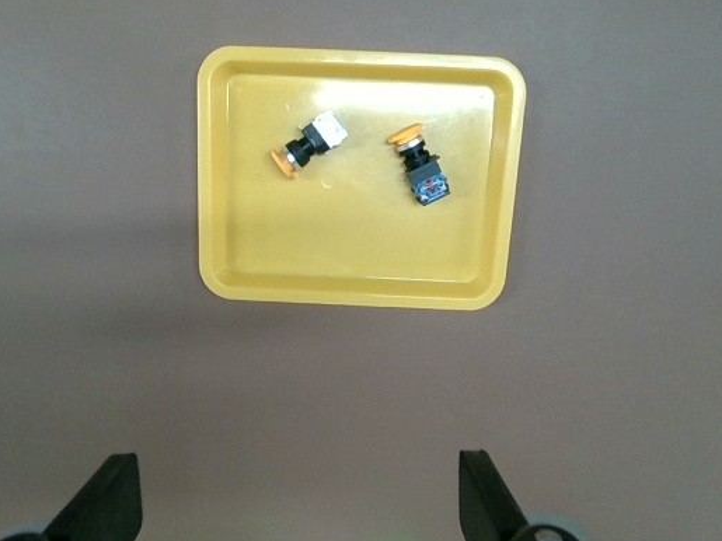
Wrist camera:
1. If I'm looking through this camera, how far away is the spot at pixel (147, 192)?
589 mm.
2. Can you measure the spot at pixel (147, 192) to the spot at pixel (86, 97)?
119 mm.
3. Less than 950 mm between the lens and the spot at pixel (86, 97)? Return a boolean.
True
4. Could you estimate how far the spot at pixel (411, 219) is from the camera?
603 mm.
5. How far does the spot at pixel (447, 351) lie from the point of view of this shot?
638 mm.
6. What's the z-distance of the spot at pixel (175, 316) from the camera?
623 mm.
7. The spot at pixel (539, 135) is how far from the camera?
583 mm.
